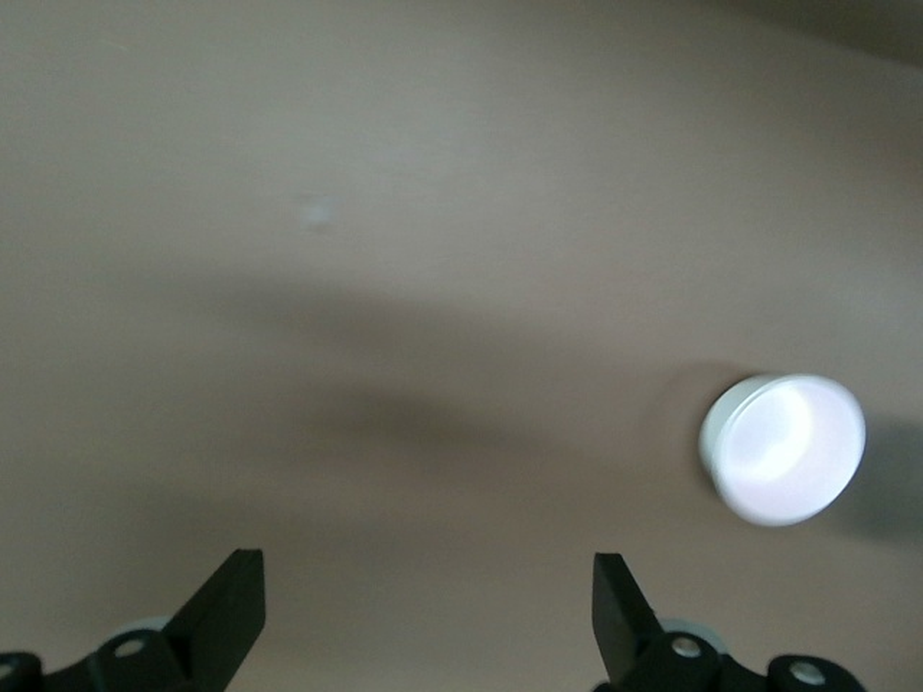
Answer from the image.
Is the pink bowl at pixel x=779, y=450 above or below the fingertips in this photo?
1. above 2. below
1. above
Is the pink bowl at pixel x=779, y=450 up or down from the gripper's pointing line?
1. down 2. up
1. down
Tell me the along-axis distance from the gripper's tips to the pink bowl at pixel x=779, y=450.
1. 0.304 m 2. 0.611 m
1. 0.304 m
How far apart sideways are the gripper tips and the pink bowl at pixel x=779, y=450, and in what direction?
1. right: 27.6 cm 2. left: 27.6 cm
1. right: 27.6 cm
